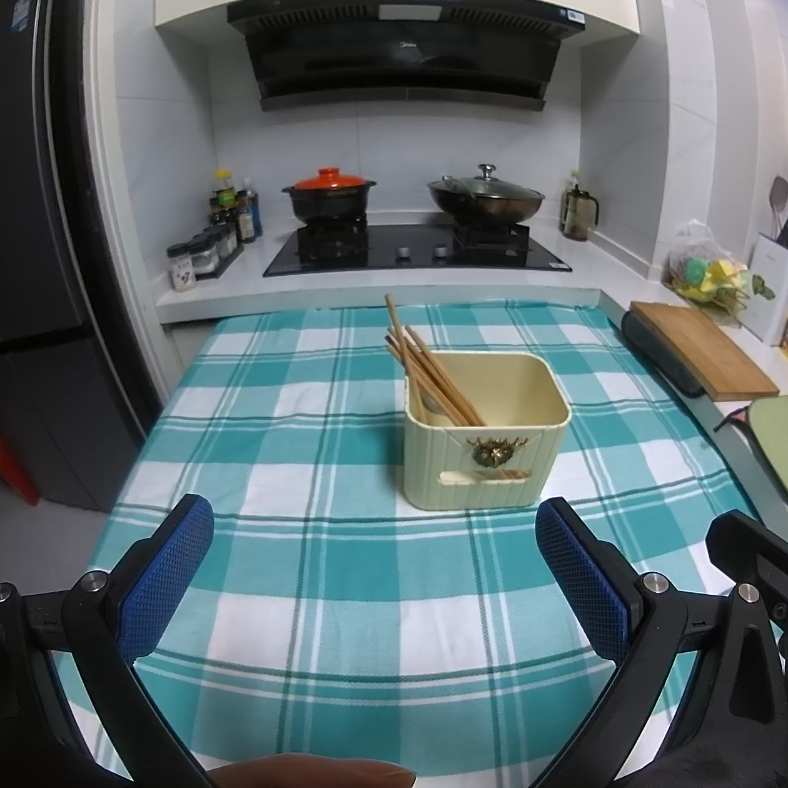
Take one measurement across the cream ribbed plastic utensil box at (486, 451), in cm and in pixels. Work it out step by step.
True size ≈ 17.5 cm
Endpoints: (485, 508), (488, 352)
Apparent size = √((488 − 485)² + (508 − 352)²) = 156 px
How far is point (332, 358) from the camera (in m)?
0.652
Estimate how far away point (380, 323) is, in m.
0.745
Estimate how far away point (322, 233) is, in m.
0.949
